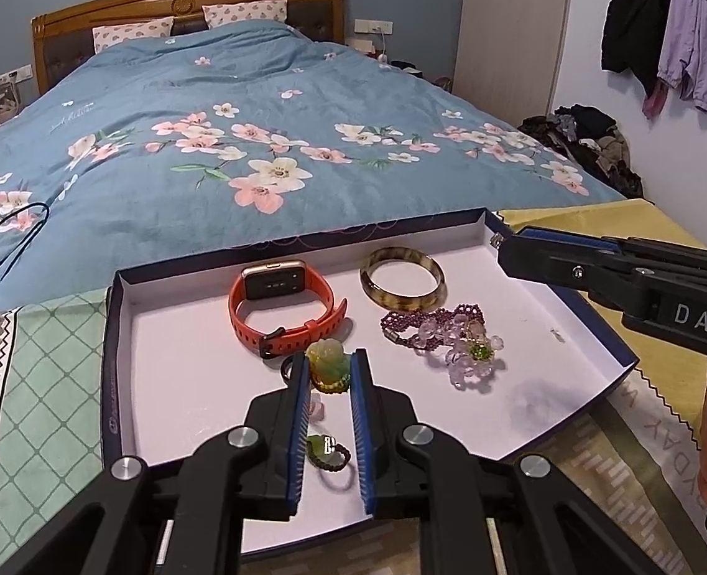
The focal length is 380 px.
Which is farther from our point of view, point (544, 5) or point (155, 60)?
point (544, 5)

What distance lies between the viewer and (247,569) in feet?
0.430

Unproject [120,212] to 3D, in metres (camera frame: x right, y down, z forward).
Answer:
(-0.287, -0.090, 0.404)

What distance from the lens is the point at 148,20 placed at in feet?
4.626

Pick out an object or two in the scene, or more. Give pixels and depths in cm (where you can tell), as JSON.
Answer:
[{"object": "blue floral bed", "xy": [260, 144], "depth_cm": 60.9}, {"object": "brown bangle", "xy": [402, 279]}, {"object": "purple bead bracelet", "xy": [422, 328]}, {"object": "yellow-green jade pendant", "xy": [326, 361], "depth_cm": 12.8}, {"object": "clear bead charm", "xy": [472, 358]}, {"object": "orange smartwatch", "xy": [283, 302], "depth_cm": 25.4}]

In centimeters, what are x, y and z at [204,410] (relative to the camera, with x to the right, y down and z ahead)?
(-8.0, 6.8, 18.9)

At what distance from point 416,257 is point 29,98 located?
8.047 ft

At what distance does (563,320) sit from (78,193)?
0.606 metres

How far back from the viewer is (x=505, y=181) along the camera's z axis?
63.4cm

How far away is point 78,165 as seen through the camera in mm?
532

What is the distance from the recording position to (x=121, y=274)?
0.221 m

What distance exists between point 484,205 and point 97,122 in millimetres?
809

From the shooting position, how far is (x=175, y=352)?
21.5cm

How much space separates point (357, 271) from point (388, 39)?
2.381 m

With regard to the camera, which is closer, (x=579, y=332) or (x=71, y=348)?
(x=71, y=348)

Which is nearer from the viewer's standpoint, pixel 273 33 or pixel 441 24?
pixel 273 33

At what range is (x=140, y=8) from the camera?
4.492 feet

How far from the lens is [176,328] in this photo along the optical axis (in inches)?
8.98
